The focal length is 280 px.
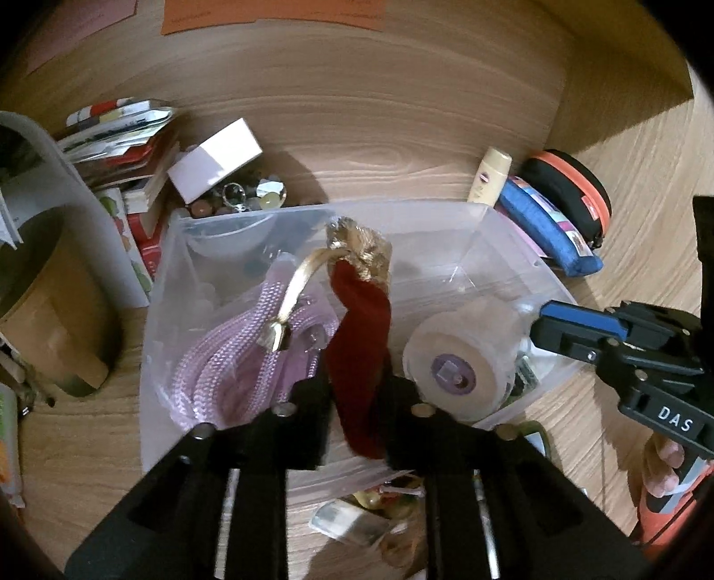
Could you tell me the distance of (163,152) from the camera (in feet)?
0.47

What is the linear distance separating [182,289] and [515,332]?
19.8 centimetres

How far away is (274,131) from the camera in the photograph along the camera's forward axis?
231mm

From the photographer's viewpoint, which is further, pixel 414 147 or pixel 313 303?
pixel 414 147

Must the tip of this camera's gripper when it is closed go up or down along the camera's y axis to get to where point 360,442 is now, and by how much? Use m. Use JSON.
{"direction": "down", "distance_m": 0.021}

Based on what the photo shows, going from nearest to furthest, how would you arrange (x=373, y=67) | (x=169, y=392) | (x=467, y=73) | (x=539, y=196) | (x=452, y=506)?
(x=452, y=506) < (x=169, y=392) < (x=373, y=67) < (x=467, y=73) < (x=539, y=196)

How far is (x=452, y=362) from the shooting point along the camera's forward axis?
137 millimetres

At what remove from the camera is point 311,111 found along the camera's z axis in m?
0.23

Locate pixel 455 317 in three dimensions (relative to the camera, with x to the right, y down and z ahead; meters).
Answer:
(0.052, 0.015, 0.140)

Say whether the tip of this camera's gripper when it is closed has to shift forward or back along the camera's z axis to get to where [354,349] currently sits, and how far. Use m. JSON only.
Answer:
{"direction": "back", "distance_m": 0.029}

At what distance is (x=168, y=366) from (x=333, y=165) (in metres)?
0.26

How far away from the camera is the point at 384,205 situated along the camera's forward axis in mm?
191

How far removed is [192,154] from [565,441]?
372 millimetres

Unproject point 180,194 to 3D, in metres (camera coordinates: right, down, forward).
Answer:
(-0.142, -0.076, 0.178)

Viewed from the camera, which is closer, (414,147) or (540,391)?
(540,391)

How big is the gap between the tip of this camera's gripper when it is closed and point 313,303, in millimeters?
47

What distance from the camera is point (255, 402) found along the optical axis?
11.3cm

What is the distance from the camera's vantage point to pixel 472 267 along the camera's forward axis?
0.26 meters

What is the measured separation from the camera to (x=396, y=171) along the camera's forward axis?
1.033 ft

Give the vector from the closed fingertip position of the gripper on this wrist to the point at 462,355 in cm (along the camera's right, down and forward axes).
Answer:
(5.4, -0.1, 0.0)

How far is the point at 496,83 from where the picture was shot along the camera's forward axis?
24.4 cm

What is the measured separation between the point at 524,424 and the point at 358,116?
1.061ft

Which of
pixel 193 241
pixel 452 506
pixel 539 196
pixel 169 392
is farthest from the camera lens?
pixel 539 196

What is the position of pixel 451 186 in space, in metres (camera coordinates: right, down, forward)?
(0.135, -0.147, 0.356)

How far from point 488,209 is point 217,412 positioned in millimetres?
252

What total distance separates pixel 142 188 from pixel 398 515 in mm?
255

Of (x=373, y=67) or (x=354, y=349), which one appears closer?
(x=354, y=349)
